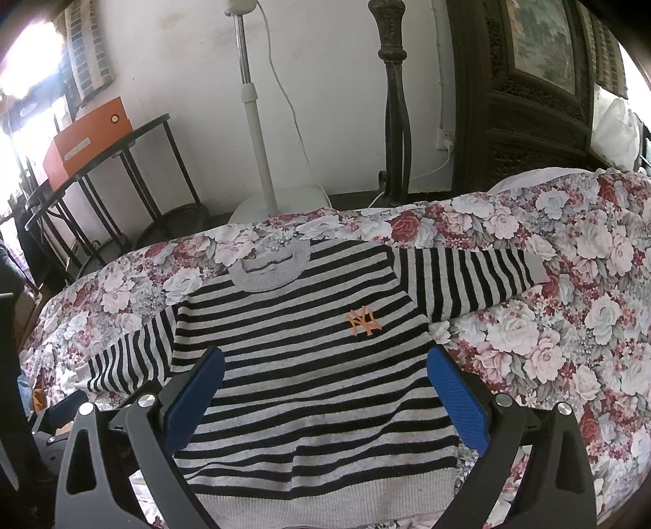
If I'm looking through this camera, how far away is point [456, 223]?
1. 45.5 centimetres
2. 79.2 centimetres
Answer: 1. 45.5 centimetres
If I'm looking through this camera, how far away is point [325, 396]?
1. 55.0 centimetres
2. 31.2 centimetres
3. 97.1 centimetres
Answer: 2. 31.2 centimetres
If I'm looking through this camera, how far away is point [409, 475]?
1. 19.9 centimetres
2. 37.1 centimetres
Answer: 1. 19.9 centimetres
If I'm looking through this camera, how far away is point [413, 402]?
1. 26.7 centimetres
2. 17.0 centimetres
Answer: 1. 26.7 centimetres
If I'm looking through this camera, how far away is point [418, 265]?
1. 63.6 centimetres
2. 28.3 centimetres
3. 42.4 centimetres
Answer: 3. 42.4 centimetres
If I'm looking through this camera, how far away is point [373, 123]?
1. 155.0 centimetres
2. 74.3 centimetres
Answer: 2. 74.3 centimetres
